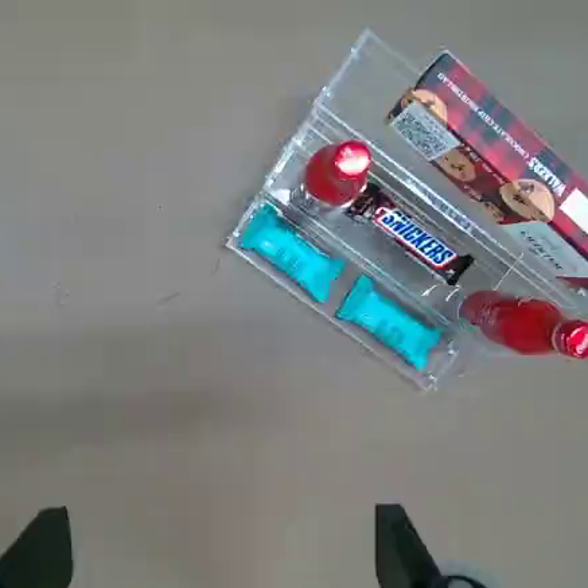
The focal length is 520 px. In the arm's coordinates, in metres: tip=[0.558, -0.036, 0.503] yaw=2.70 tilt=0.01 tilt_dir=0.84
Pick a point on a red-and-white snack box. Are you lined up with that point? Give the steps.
Red-and-white snack box: at (524, 170)
Spot straight below the gripper: (251, 320)
Gap right in the picture ≈ 0.213 m
Gap up in the picture ≈ 0.139 m
Picture right, in the arm's axes = (cos(yaw), sin(yaw)) = (cos(2.70), sin(2.70)) = (-0.904, 0.427)
Picture up, in the arm's axes = (-sin(yaw), cos(yaw)) = (-0.427, -0.904)
Move = gap right · picture right + gap up · picture up = 0.213 · (-0.904, 0.427) + 0.139 · (-0.427, -0.904) = (-0.252, -0.035) m
Target = tip + move = (0.558, -0.036) + (-0.252, -0.035) = (0.306, -0.071) m
Distance to move = √((-0.252)² + (-0.035)²) = 0.254 m
Lined up (within 0.02 m)? 0.254 ≥ 0.02, so no
